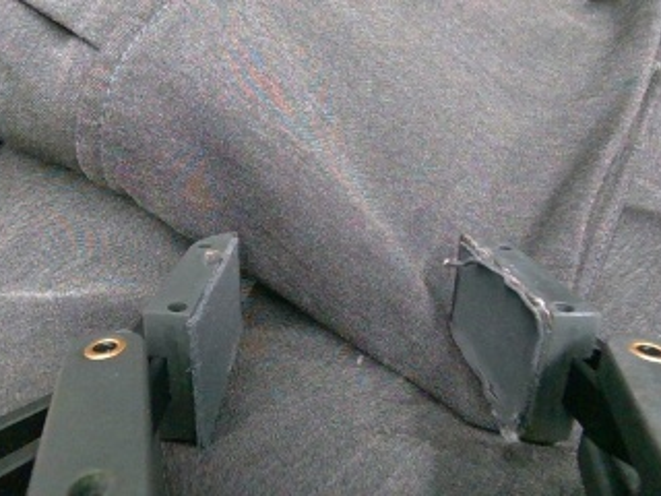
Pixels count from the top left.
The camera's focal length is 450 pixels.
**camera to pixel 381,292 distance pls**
Its depth is about 105mm.

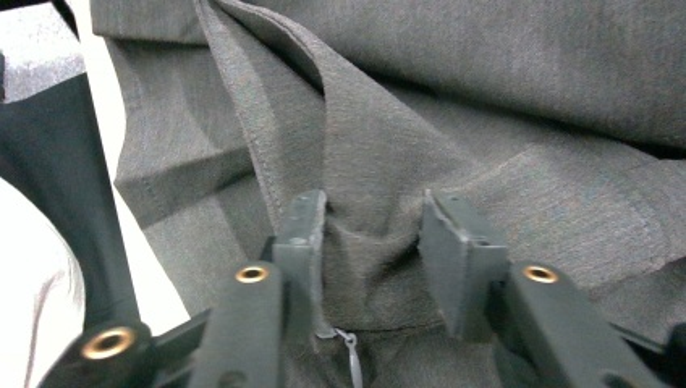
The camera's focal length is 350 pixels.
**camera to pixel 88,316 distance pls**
Its depth is about 210mm.

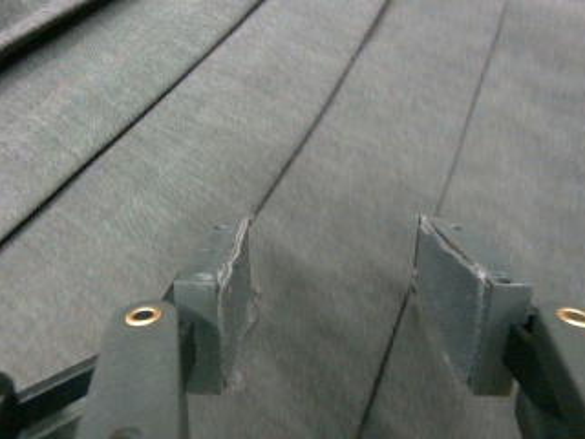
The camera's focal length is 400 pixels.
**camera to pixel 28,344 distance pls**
Its depth is about 117mm.

